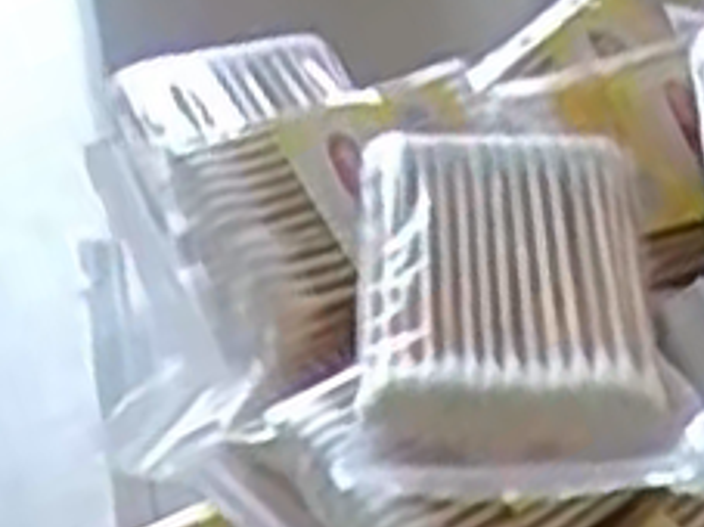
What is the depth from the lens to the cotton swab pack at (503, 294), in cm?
39.5
